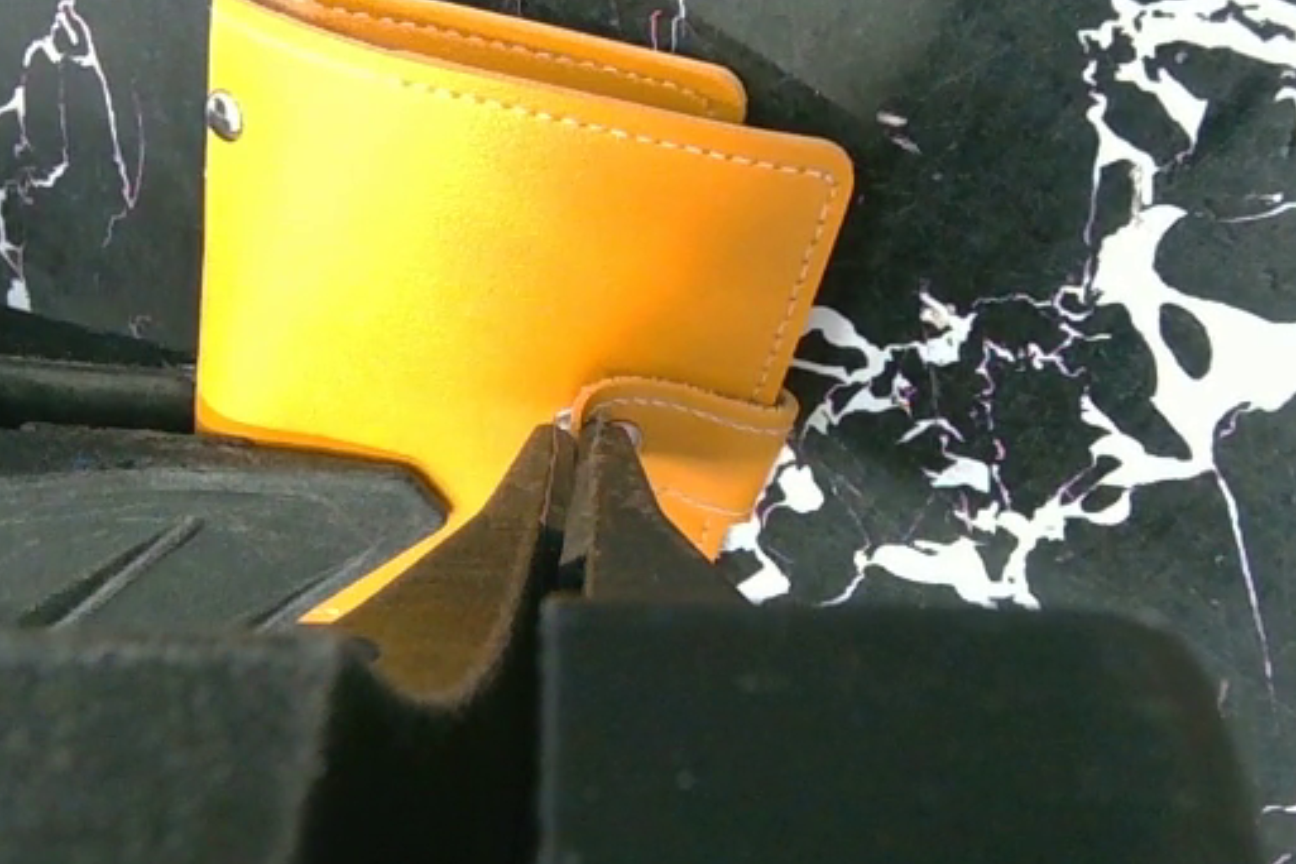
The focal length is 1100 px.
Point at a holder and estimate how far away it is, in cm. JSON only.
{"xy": [496, 269], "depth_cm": 14.2}
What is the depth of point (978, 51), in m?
0.12
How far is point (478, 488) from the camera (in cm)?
16.5
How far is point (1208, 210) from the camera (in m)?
0.12
